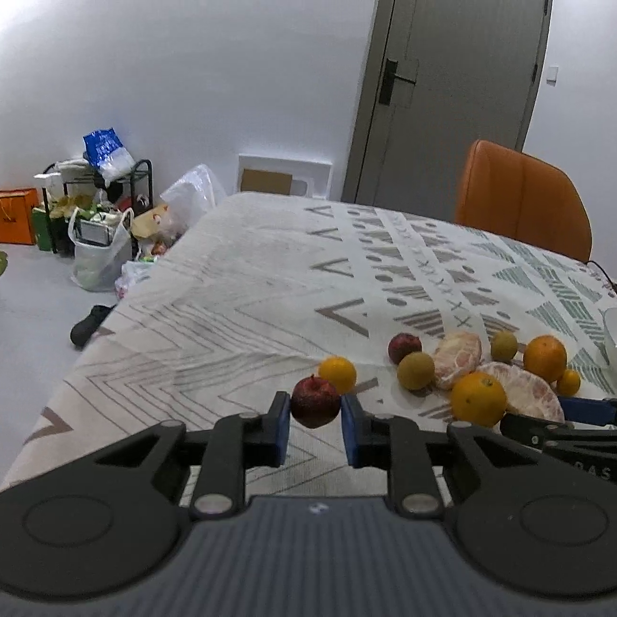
If you measured from the camera, would the rack or the dark red apple at pixel [314, 403] be closer? Answer: the dark red apple
If you measured straight from the rack at pixel [143, 169] to the dark red apple at pixel [314, 403] with a ruler, what would you get? Answer: 181.5 cm
To grasp the dark red apple at pixel [314, 403], what opening width is needed? Answer: 2.1 cm
